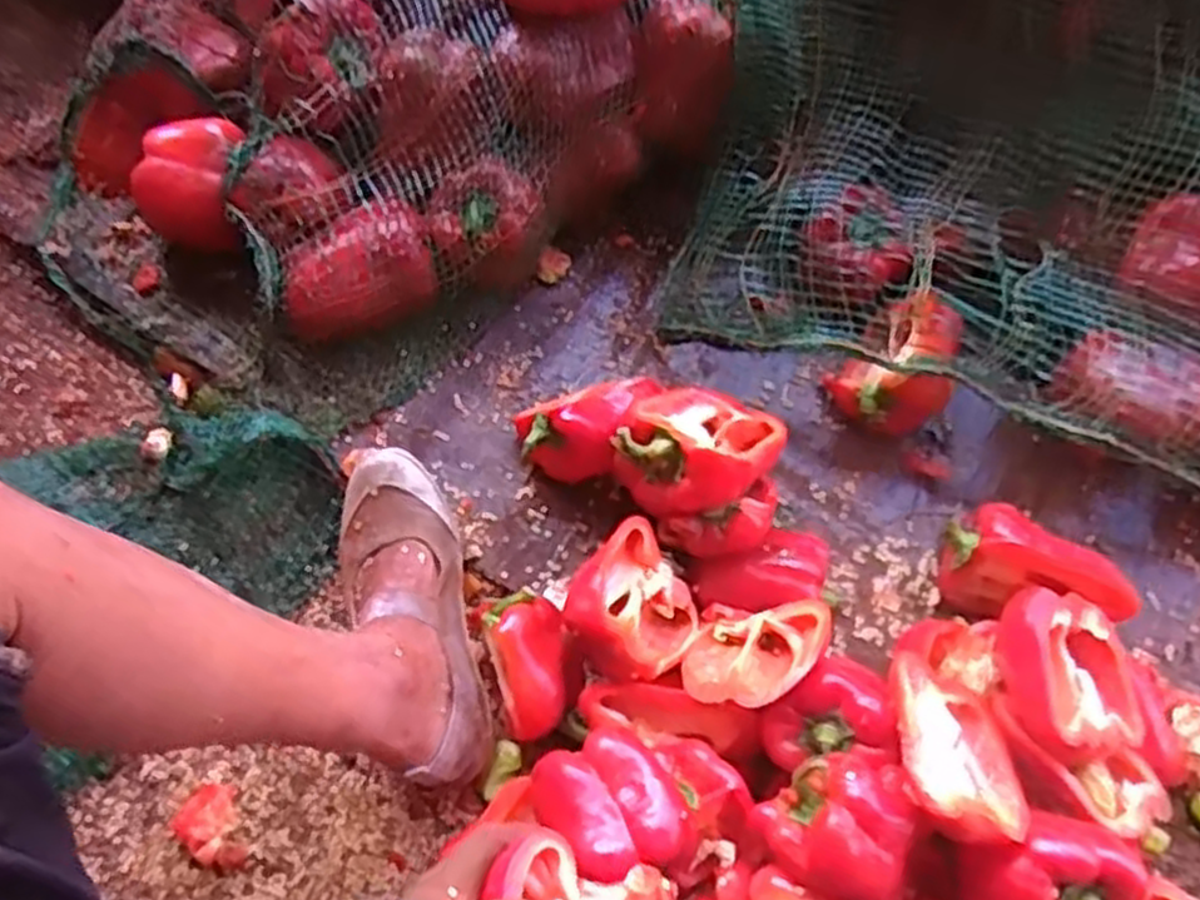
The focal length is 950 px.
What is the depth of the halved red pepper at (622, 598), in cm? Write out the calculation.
Edges: (598, 547), (672, 668)
Actual span ≈ 9.4 cm
Span in pixels = sqrt((672 - 598)^2 + (668 - 547)^2) = 142 px
Distance = focal length * actual span / span in pixels = 950 * 9.4 / 142 = 62.9 cm
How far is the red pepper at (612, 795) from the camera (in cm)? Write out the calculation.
Edges: (595, 729), (665, 867)
Actual span ≈ 9.2 cm
Span in pixels = sqrt((665 - 595)^2 + (867 - 729)^2) = 155 px
Distance = focal length * actual span / span in pixels = 950 * 9.2 / 155 = 56.4 cm
